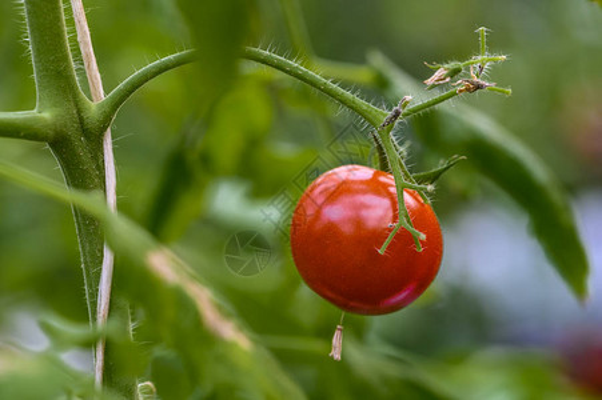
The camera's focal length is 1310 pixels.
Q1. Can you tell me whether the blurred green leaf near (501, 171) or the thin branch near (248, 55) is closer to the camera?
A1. Pretty sure it's the thin branch.

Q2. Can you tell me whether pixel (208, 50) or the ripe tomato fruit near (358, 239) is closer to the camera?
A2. Pretty sure it's pixel (208, 50).

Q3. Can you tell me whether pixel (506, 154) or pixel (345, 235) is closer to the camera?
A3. Pretty sure it's pixel (345, 235).

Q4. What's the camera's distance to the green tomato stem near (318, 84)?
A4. Roughly 27.8 cm from the viewpoint.

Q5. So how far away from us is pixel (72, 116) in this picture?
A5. Around 27.8 cm.

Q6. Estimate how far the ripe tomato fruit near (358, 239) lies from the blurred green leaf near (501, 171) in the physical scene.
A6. My estimate is 11.4 cm.

